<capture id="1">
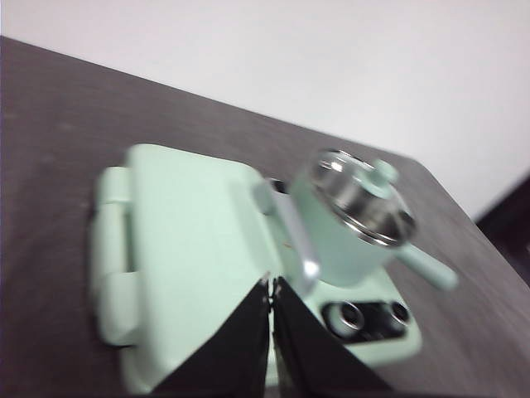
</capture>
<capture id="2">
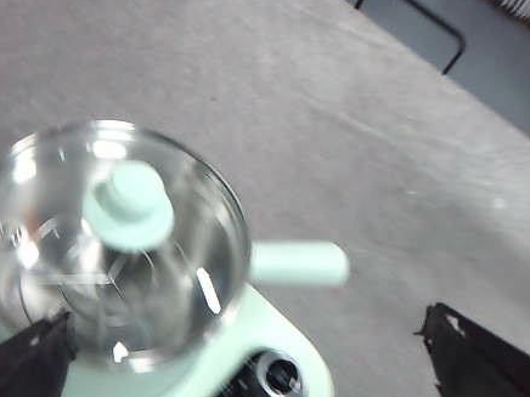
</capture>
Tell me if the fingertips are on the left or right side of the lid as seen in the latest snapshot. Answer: Right.
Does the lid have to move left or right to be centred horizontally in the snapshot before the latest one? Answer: Left.
